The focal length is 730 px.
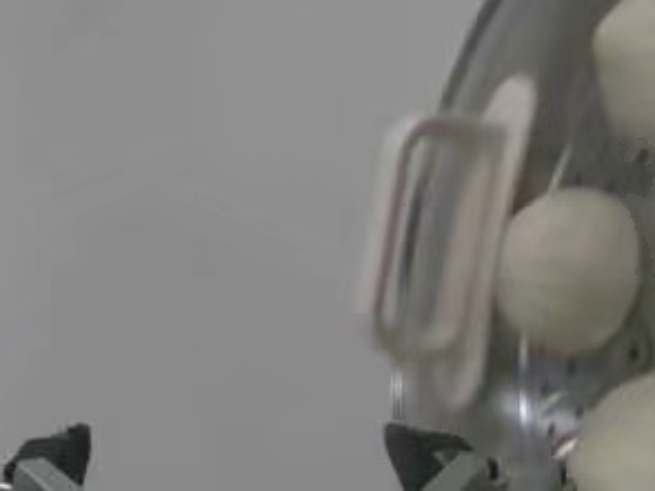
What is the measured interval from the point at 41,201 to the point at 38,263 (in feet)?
0.159

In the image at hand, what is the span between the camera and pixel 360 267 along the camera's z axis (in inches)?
23.72

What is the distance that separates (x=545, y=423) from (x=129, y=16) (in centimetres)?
39.6

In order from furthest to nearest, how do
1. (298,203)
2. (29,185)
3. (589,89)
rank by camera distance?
(298,203) > (29,185) > (589,89)

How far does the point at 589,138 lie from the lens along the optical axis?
415mm

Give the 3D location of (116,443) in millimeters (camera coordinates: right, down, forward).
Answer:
(-171, 160, 571)

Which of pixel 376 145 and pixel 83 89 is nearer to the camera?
pixel 83 89

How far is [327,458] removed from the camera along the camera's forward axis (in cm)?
61.3

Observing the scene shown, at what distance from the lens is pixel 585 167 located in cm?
41.3

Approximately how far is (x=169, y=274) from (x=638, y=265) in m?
0.336

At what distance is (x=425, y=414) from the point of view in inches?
15.96

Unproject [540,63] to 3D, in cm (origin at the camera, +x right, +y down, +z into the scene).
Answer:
(10.3, -9.0, 39.1)

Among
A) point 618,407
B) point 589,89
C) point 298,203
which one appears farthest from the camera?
point 298,203

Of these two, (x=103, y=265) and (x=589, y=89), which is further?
(x=103, y=265)

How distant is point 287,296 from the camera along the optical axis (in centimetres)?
59.1

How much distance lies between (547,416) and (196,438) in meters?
0.294

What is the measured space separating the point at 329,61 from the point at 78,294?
0.873 feet

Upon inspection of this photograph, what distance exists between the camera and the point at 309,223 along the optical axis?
23.20 inches

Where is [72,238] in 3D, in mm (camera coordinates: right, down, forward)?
(-199, -6, 547)

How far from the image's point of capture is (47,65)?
53.0cm

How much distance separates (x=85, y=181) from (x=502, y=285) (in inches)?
12.67

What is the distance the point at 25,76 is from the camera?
1.729ft

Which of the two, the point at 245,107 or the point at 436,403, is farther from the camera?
the point at 245,107
